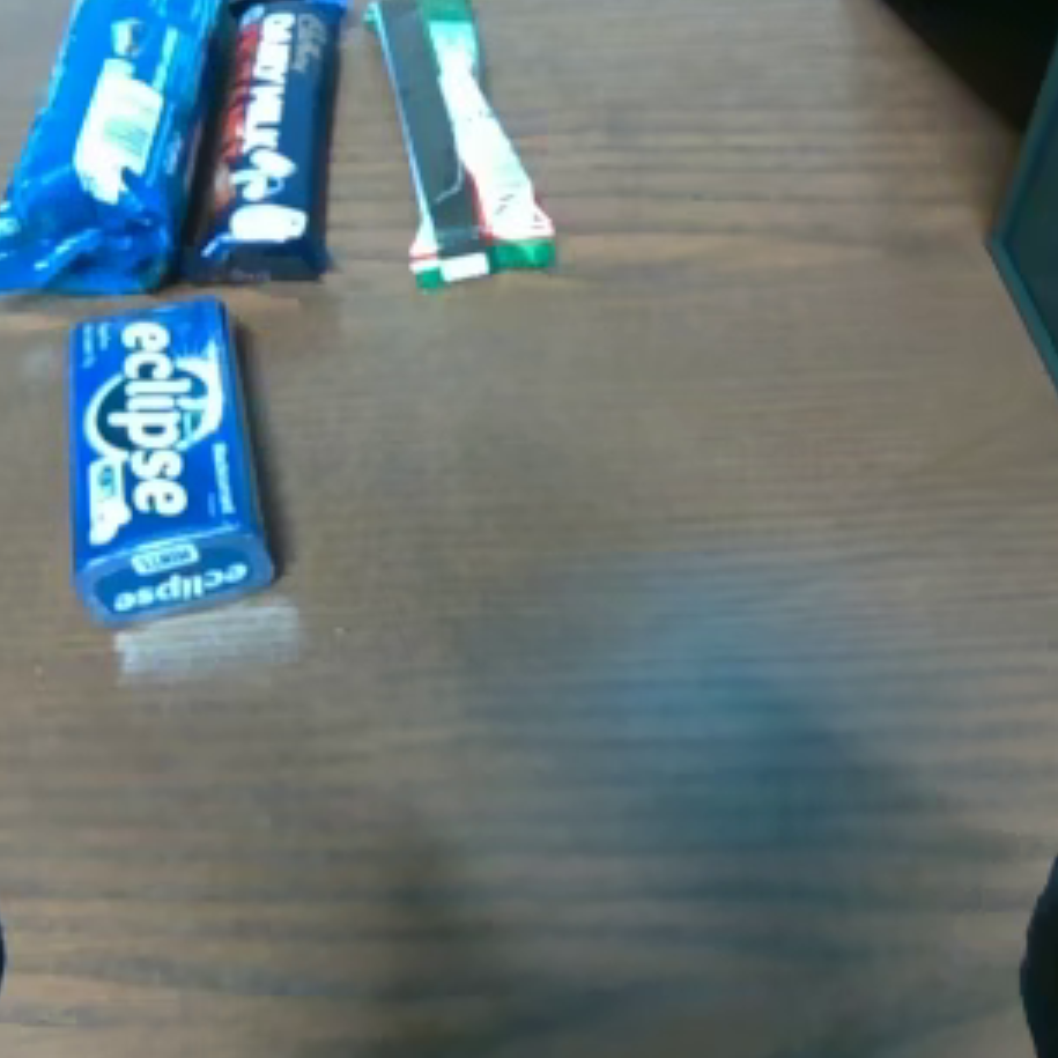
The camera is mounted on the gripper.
> Picture a shutter sliding up over the image from the bottom. Which gets covered first: the gum packet at (x=480, y=220) or the blue Eclipse pack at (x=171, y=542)?
the blue Eclipse pack
> If the blue Eclipse pack is to end up where the gum packet at (x=480, y=220) is now, must it go left or right in the camera view?
right
> Going sideways from the right border of the picture to the gum packet at (x=480, y=220), would the path cross the blue Eclipse pack's horizontal position?
no
